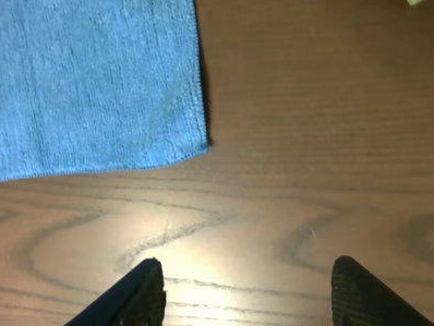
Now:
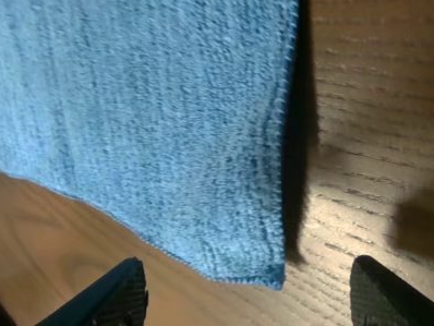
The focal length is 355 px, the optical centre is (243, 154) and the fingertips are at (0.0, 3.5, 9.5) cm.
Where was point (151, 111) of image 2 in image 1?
[123, 93]
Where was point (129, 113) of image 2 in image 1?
[106, 98]
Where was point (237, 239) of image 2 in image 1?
[185, 134]
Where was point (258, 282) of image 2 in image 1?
[197, 153]
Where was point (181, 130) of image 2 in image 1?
[144, 97]
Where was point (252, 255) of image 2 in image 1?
[192, 140]
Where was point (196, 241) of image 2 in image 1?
[164, 142]
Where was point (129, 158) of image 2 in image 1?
[105, 125]
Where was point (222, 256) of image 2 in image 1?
[178, 147]
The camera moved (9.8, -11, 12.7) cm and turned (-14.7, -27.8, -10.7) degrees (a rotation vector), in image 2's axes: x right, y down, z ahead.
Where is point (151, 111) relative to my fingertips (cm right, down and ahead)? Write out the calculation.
In image 1: (123, 93)
Lens distortion: small
With the camera's turn undone = (123, 93) rotated by (14.7, 27.8, 10.7) degrees = (321, -11)
Disparity in x = 321 − 151 = 170 px
Pixels from centre = 321 − 243 = 78 px
Depth = (focal length × move right − pixels from centre × move ahead) / disparity = (355 × 9.8 − 78 × 12.7) / 170 = (3479 − 990.6) / 170 = 2488.4 / 170 = 14.6 cm
Right of the camera = (x − centre x) × depth / focal length = (151 − 243) × 14.6 / 355 = -3.8 cm
Down from the camera = (y − centre y) × depth / focal length = (111 − 154) × 14.6 / 355 = -1.8 cm
Offset = (right, down, depth) − fingertips = (-3.8, -1.8, 14.6) − (0.0, 3.5, 9.5) = (-3.8, -5.3, 5.1) cm
Would the fingertips close on that exact spot? no
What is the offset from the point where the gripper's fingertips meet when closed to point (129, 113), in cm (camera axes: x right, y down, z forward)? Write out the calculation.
In image 1: (106, 98)
Lens distortion: small
With the camera's turn undone = (106, 98) rotated by (14.7, 27.8, 10.7) degrees = (303, -6)
Disparity in x = 303 − 129 = 174 px
Pixels from centre = 303 − 243 = 60 px
Depth = (focal length × move right − pixels from centre × move ahead) / disparity = (355 × 9.8 − 60 × 12.7) / 174 = (3479 − 762) / 174 = 2717 / 174 = 15.6 cm
Right of the camera = (x − centre x) × depth / focal length = (129 − 243) × 15.6 / 355 = -5.0 cm
Down from the camera = (y − centre y) × depth / focal length = (113 − 154) × 15.6 / 355 = -1.8 cm
Offset = (right, down, depth) − fingertips = (-5.0, -1.8, 15.6) − (0.0, 3.5, 9.5) = (-5.0, -5.3, 6.1) cm
Would the fingertips close on that exact spot? no
